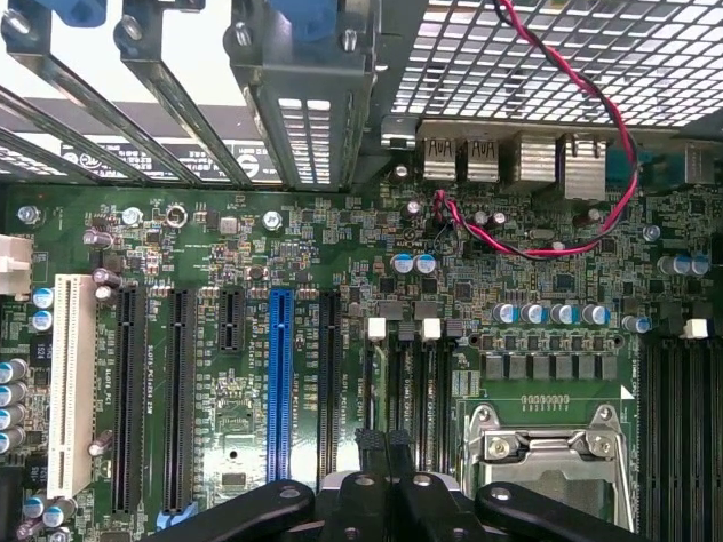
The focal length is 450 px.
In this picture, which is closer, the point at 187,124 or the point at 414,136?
the point at 187,124

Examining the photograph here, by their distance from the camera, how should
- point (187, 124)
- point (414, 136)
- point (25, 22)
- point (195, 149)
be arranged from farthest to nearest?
point (414, 136)
point (195, 149)
point (187, 124)
point (25, 22)

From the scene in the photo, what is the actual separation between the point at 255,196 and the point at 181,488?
126 mm

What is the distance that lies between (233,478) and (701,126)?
0.231 metres

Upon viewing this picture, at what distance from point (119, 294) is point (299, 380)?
0.081 meters

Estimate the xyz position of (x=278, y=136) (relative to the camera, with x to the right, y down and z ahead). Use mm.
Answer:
(-24, -38, 128)

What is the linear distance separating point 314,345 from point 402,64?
0.117m

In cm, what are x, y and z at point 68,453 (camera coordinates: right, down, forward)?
(-11.3, 7.1, 17.1)

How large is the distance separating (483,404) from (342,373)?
6.3cm

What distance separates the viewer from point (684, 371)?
201 mm

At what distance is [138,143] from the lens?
0.139 meters

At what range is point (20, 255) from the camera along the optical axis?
17.8 cm

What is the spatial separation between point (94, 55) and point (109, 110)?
1.06 inches

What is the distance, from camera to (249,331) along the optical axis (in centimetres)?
19.2

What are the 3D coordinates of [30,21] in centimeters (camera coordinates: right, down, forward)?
(-6.2, -4.7, 8.4)

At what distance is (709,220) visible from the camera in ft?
0.688

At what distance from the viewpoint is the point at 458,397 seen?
0.196 m

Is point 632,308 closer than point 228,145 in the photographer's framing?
No

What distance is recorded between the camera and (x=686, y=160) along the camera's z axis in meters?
0.183

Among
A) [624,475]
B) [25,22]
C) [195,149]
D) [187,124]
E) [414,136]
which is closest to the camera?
[25,22]

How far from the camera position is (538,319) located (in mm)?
194

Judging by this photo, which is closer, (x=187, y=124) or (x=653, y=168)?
(x=187, y=124)

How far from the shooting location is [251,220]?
0.194 meters
